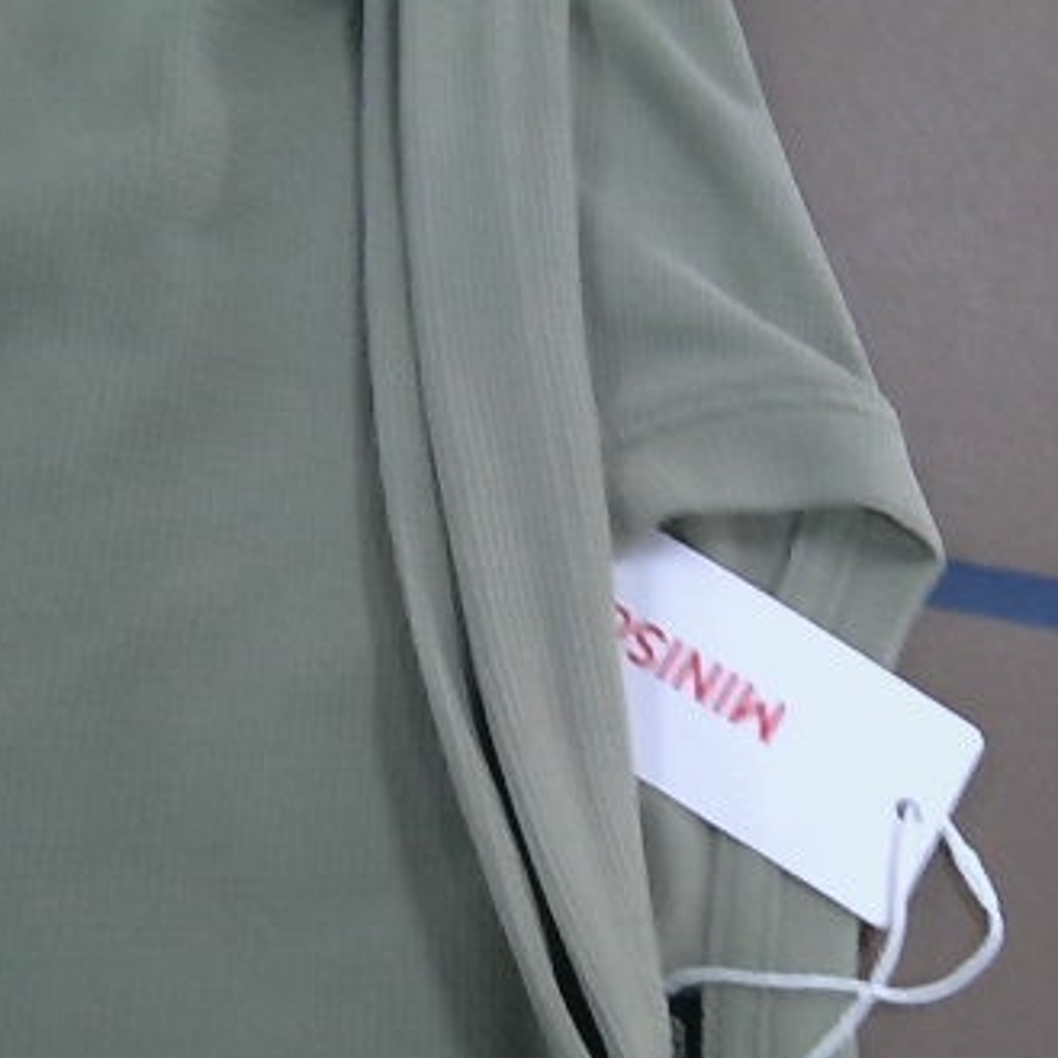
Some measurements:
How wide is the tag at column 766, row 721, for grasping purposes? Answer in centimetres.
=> Approximately 3.9 cm.
